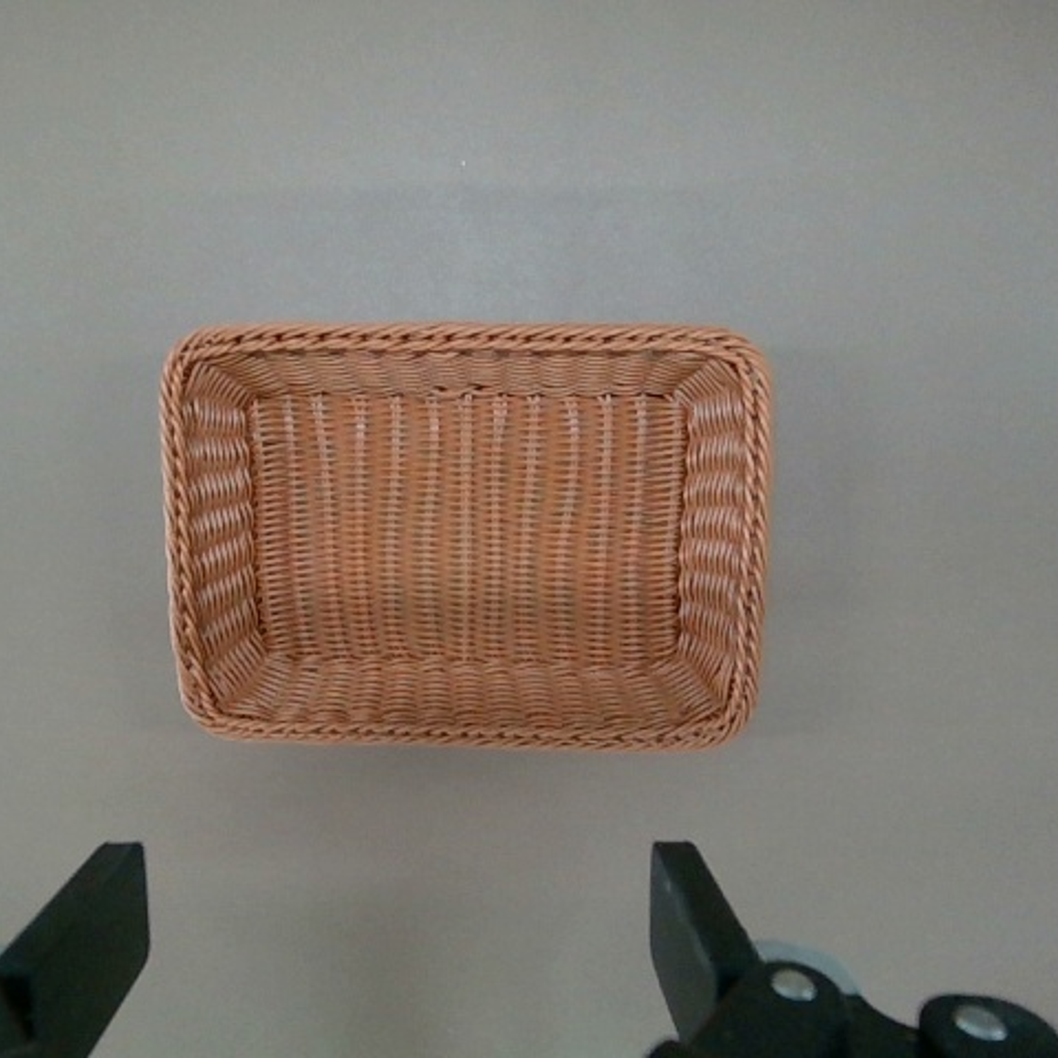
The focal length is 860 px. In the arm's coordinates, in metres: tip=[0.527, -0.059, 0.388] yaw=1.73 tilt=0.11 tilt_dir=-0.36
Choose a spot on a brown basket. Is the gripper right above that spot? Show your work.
Brown basket: at (479, 534)
Spot straight below the gripper: (472, 522)
Gap right in the image: about 0.004 m
Gap up in the image: about -0.008 m
Image right, in the arm's axes = (cos(yaw), sin(yaw)) = (cos(1.73), sin(1.73)) = (-0.159, 0.987)
Image up, in the arm's axes = (-sin(yaw), cos(yaw)) = (-0.987, -0.159)
Move = gap right * image right + gap up * image up = 0.004 * (-0.159, 0.987) + (-0.008) * (-0.987, -0.159) = (0.007, 0.005) m
New position = tip + move = (0.527, -0.059) + (0.007, 0.005) = (0.534, -0.054) m
Distance to move = sqrt(0.007^2 + 0.005^2) = 0.009 m
Lined up (within 0.02 m)? 0.009 < 0.02, so yes
